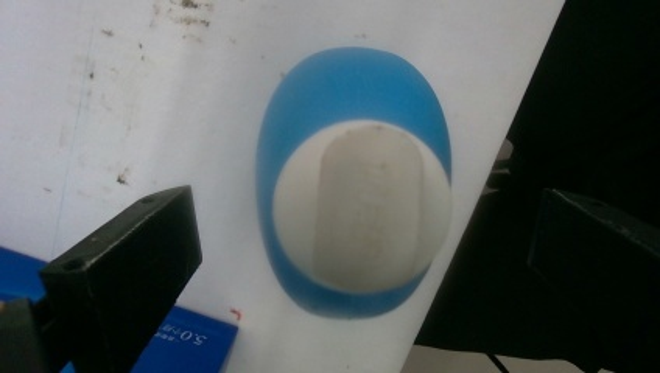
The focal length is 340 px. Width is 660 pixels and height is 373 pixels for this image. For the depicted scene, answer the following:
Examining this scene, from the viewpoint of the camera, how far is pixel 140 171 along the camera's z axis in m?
0.250

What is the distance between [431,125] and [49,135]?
27.8 centimetres

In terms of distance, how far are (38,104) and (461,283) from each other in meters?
0.423

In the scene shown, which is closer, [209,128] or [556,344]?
[209,128]

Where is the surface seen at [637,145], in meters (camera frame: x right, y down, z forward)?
(0.283, -0.038, 0.309)

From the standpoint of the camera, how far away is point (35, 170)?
0.820 feet

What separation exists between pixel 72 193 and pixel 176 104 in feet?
0.351

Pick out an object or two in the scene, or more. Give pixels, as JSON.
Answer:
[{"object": "white cap", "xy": [354, 187]}]

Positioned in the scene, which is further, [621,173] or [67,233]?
[621,173]

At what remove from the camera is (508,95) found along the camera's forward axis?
237 millimetres

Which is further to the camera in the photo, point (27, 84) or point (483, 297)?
point (483, 297)

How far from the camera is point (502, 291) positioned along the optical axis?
1.248ft

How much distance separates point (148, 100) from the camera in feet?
0.787

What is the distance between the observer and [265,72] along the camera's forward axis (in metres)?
0.236

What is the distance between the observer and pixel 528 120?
0.358 meters

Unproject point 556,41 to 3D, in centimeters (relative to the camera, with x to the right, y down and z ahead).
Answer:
(21.8, -14.1, 32.3)

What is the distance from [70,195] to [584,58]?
0.463 meters

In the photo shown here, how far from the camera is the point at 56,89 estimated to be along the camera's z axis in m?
0.239
